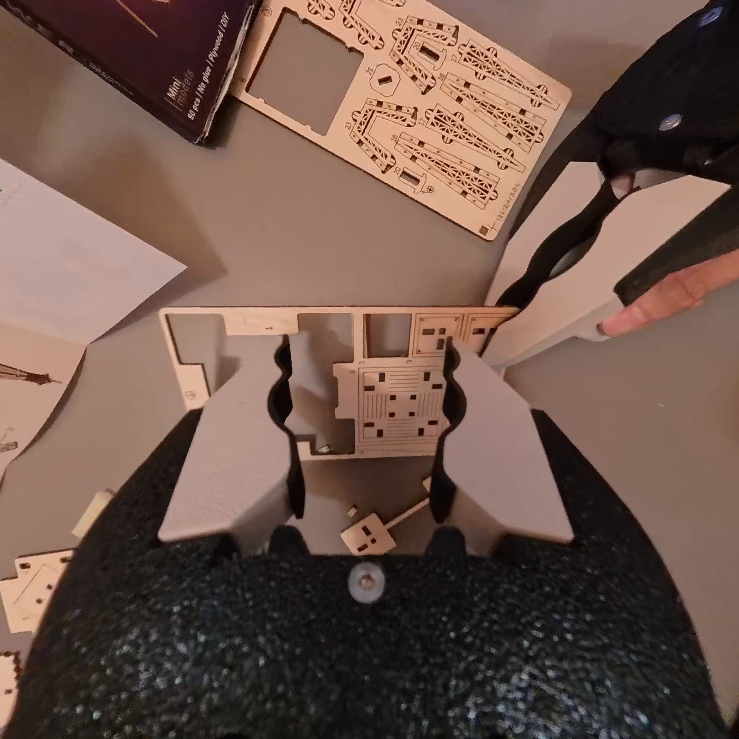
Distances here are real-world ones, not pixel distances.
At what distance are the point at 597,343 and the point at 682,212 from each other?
95 millimetres

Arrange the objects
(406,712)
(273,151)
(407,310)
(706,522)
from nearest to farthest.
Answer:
(406,712) < (407,310) < (273,151) < (706,522)

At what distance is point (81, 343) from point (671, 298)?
11.33 inches

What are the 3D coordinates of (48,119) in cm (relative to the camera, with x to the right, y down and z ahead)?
(-17.0, -13.3, 16.4)

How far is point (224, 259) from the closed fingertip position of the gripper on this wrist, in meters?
0.097

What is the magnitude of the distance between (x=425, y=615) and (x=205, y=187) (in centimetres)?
20.9

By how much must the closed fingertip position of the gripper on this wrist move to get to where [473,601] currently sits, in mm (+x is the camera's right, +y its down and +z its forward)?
(16, 50, -105)

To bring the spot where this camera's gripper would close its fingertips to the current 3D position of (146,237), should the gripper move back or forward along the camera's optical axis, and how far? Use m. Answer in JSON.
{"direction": "forward", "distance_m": 0.019}

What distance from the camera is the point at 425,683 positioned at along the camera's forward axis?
0.040 meters

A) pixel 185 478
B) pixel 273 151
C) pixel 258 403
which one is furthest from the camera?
pixel 273 151

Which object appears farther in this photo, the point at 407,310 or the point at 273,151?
the point at 273,151

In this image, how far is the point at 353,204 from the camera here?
0.174 m

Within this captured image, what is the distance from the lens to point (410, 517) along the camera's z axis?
0.626 feet

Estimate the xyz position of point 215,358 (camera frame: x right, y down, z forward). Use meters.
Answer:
(-0.089, -0.006, 0.179)

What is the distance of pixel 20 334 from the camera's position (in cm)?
15.2

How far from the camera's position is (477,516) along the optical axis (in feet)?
0.214

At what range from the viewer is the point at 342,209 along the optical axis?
17.4 centimetres

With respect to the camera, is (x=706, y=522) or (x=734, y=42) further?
(x=706, y=522)

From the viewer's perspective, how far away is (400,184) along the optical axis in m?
0.172

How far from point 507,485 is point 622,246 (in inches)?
4.12

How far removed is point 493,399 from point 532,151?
161 millimetres

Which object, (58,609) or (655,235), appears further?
(655,235)

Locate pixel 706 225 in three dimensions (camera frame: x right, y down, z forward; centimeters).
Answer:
(10.6, -4.5, 9.8)

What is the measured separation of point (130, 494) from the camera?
6.7 cm

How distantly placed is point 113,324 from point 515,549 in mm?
205

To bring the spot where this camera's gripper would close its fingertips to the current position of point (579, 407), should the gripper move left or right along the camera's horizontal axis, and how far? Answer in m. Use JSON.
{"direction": "right", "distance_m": 0.127}

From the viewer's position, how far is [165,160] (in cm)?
16.8
